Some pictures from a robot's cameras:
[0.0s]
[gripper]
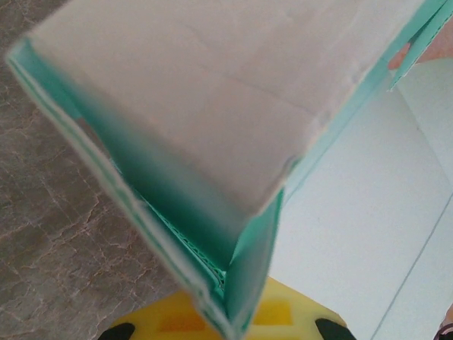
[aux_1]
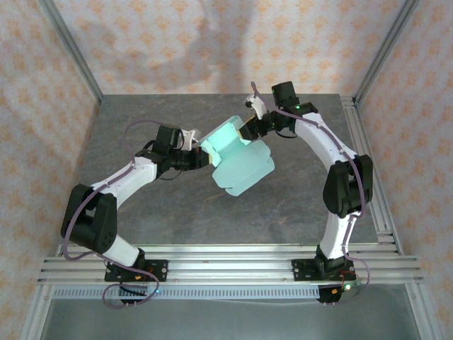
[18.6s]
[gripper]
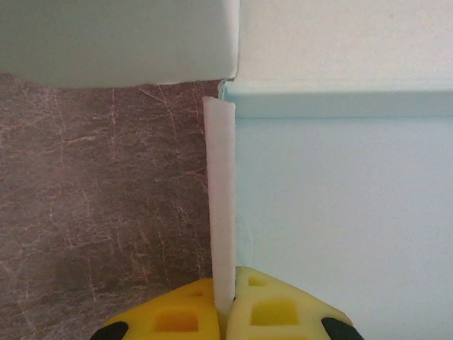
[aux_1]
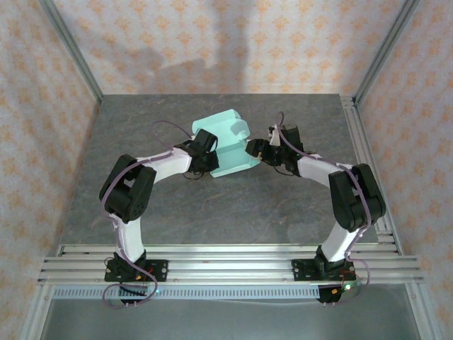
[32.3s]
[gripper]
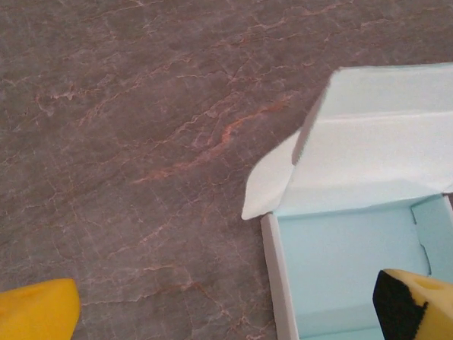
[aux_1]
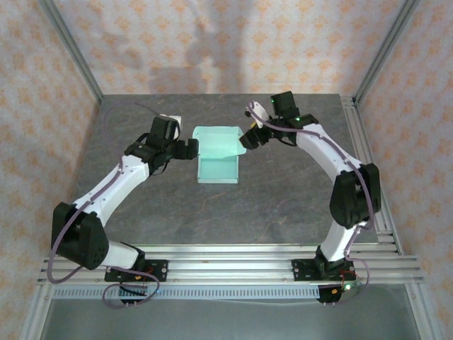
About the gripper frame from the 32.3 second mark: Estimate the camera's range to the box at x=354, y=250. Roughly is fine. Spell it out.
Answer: Twenty-seven centimetres.
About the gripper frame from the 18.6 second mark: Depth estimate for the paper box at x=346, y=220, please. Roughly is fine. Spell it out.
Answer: Eleven centimetres.
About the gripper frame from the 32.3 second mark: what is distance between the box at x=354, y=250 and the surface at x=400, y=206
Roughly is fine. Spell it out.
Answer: Six centimetres.
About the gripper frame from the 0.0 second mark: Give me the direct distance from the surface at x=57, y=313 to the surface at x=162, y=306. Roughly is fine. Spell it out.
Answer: Fourteen centimetres.
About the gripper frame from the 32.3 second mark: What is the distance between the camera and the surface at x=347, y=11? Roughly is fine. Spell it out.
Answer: Thirty-six centimetres.
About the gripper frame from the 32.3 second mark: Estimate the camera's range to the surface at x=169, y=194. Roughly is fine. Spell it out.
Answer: Twenty-seven centimetres.
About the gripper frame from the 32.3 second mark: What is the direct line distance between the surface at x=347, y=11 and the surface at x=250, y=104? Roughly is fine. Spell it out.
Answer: Eighteen centimetres.
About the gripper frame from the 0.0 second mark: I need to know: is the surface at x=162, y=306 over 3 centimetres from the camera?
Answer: Yes.
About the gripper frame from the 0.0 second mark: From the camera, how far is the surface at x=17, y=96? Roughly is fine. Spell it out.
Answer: Seventeen centimetres.
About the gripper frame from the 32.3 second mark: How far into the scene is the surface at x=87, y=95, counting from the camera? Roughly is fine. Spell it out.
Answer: Thirty centimetres.
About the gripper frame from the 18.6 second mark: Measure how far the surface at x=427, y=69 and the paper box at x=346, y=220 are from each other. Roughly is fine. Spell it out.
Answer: Seven centimetres.
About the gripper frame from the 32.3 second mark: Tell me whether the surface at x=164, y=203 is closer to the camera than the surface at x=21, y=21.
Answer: Yes.
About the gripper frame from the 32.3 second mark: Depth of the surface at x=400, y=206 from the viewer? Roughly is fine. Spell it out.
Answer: Twenty-eight centimetres.
